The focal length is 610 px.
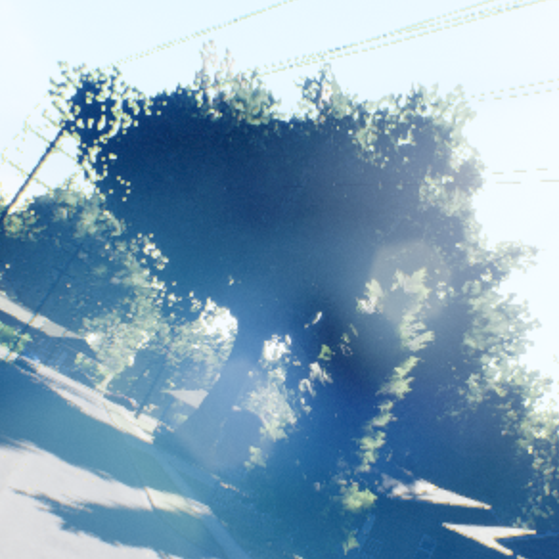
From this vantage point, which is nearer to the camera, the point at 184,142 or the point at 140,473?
the point at 140,473

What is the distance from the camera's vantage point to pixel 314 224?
44.2m

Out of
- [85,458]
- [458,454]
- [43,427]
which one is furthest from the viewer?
[458,454]

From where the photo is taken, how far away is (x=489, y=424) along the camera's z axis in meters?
58.1

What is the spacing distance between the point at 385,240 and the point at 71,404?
26614 millimetres

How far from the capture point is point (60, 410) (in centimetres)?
3719

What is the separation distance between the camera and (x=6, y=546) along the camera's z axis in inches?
390

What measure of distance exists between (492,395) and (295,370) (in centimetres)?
2016

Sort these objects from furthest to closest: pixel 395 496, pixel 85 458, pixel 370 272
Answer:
pixel 370 272 > pixel 395 496 > pixel 85 458

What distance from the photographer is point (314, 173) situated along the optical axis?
45.7 metres

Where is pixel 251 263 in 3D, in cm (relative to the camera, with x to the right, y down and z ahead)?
(-183, -109, 4614)

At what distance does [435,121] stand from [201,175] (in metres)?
24.9

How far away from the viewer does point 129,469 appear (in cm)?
2672

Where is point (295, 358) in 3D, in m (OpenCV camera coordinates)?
(1.87, 8.01, 60.61)

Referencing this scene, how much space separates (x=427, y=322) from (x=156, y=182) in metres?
24.3

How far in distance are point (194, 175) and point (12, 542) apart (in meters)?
38.2

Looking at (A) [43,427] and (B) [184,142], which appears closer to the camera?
(A) [43,427]

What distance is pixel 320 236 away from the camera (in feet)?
147

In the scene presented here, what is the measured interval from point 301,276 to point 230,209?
24.0 feet

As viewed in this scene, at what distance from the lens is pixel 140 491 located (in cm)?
2254

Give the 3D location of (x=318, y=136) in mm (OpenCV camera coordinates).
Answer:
(3055, -10082, 45023)

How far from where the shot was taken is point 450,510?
3389cm

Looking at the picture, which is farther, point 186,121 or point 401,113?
point 401,113
